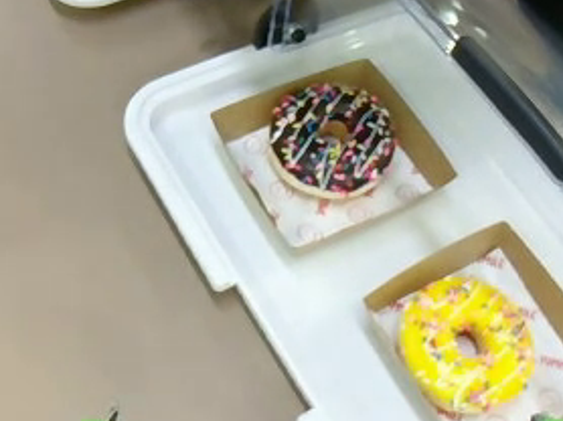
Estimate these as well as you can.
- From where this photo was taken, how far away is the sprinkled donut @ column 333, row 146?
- 525 millimetres
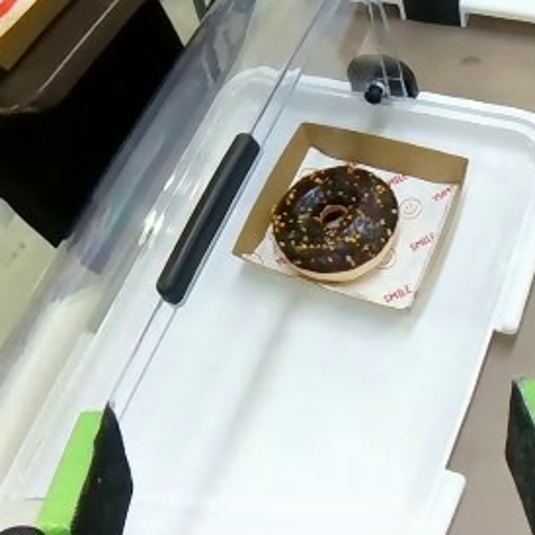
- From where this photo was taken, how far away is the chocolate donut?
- 513 millimetres
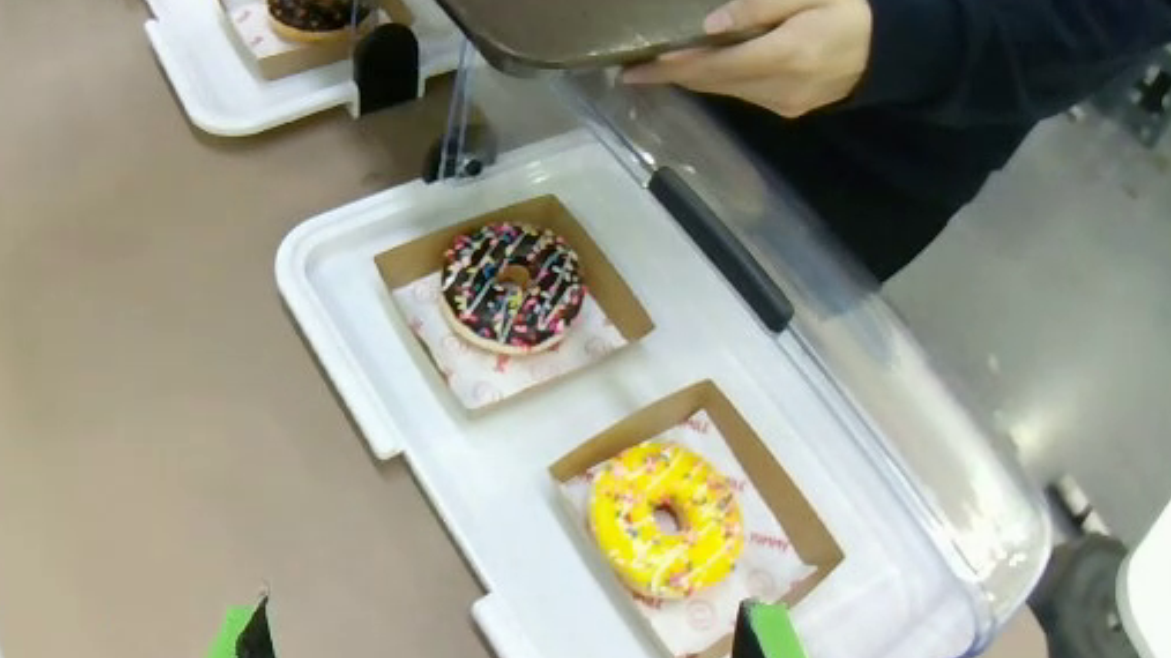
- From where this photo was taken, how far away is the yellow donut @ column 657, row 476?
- 467 millimetres
